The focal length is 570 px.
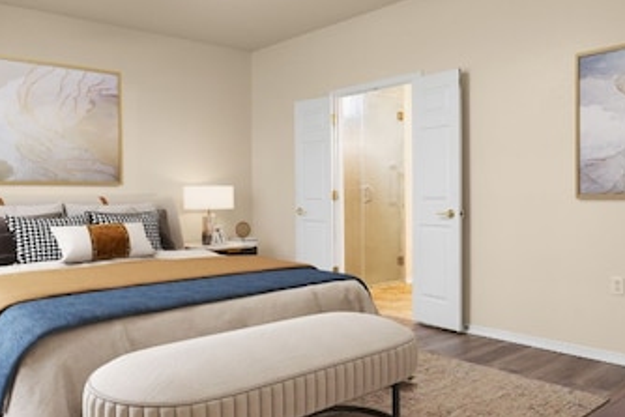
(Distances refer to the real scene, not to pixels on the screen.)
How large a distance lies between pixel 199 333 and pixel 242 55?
4.30m

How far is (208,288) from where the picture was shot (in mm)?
2723

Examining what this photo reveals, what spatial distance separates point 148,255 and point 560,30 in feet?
10.3

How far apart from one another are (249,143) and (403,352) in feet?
13.7

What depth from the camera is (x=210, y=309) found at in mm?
2523

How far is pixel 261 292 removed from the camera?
279cm

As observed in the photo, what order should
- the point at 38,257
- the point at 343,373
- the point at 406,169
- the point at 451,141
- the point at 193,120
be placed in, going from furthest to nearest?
the point at 406,169, the point at 193,120, the point at 451,141, the point at 38,257, the point at 343,373

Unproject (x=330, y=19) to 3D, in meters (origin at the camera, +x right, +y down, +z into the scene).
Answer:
(0.14, -1.72, 5.18)

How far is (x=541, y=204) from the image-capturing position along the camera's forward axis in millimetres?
4075

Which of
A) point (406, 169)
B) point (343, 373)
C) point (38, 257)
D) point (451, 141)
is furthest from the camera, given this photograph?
point (406, 169)

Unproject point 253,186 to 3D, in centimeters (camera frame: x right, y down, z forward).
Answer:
(-67, -25, 621)

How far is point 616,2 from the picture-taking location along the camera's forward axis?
145 inches

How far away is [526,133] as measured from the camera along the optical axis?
413cm

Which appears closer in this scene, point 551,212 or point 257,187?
point 551,212

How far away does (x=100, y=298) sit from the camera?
2.40m

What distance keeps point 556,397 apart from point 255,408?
1.97m

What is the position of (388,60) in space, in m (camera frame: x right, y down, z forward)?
(0.62, -1.26, 4.91)

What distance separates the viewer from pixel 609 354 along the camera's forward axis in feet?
12.5

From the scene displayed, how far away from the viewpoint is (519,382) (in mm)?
3336

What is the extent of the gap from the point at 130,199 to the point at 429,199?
2.60m

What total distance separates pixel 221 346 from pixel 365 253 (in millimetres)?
4529

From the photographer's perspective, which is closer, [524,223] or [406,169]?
[524,223]

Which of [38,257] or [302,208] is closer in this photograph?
[38,257]
